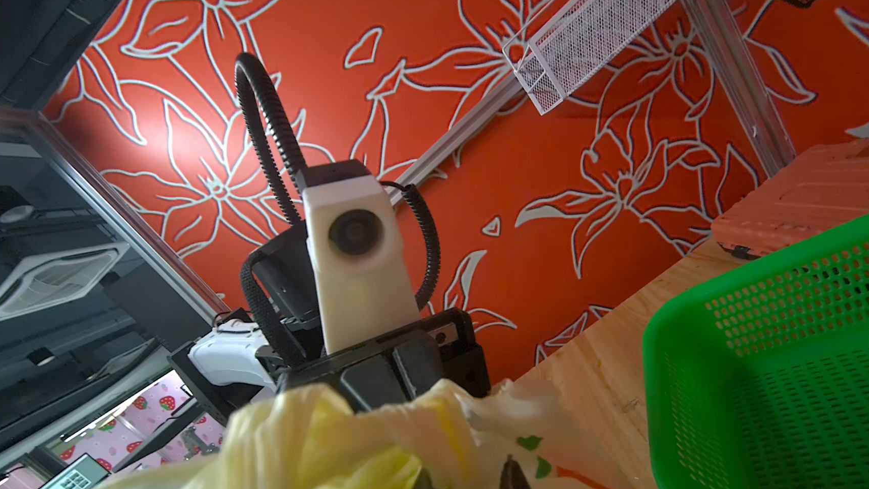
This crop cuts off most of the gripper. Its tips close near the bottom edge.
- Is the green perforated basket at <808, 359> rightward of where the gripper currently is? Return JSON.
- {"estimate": true}
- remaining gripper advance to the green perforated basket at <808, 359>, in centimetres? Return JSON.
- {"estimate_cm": 22}
